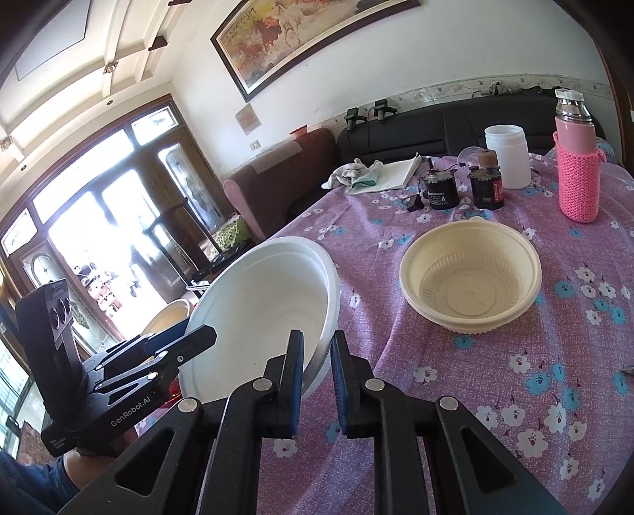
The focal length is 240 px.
Point to a cream bowl, then give the depth in m.
(472, 273), 0.24 m
Which of the surface at (317, 130) and the surface at (137, 156) is the camera farther from?
the surface at (137, 156)
What is the distance between the camera and the surface at (246, 113)?
2.14 m
